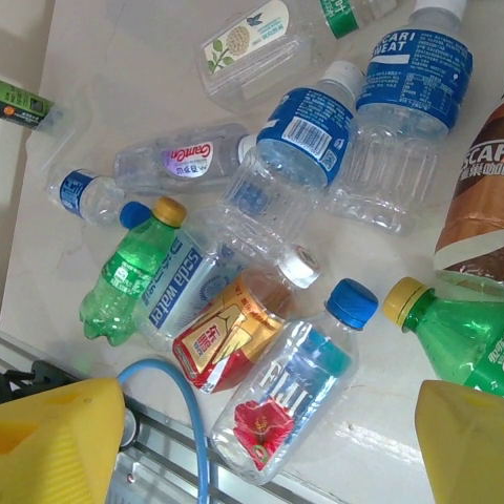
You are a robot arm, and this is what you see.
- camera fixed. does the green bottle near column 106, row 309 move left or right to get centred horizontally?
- right
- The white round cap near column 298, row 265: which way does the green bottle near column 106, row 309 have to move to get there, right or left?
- right
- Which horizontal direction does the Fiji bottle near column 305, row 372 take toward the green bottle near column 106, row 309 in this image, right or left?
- left
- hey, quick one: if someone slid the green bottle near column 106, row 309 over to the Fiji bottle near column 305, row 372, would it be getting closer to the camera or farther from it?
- closer
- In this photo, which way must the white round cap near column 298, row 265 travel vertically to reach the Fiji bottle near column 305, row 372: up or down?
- down
